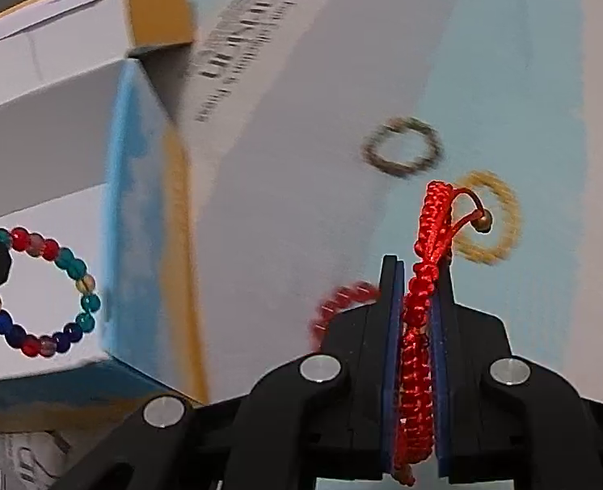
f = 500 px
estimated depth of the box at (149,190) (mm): 331
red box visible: No.
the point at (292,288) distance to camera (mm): 348
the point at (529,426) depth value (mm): 62
